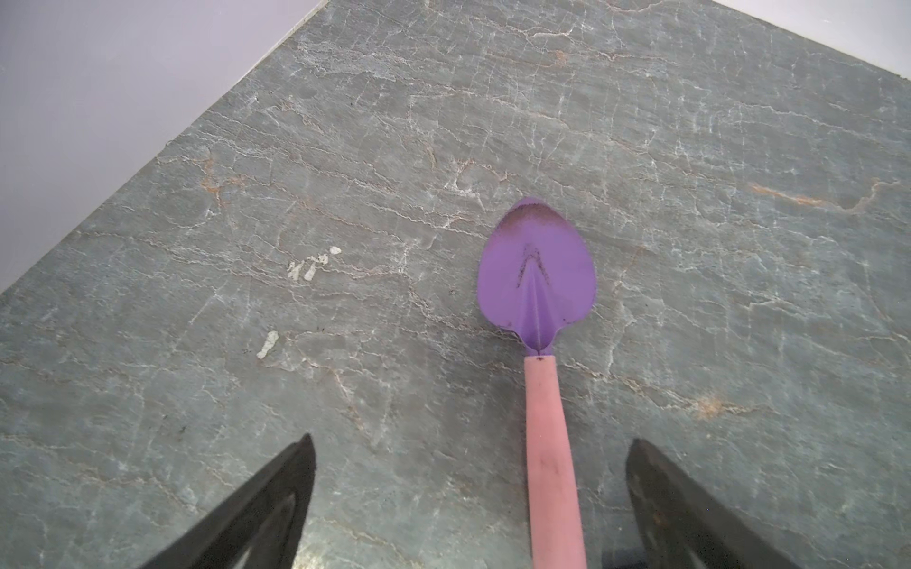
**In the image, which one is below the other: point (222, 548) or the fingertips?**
Point (222, 548).

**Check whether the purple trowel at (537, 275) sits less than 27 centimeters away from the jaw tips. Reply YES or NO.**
YES.

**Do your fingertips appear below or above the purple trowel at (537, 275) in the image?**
Below.

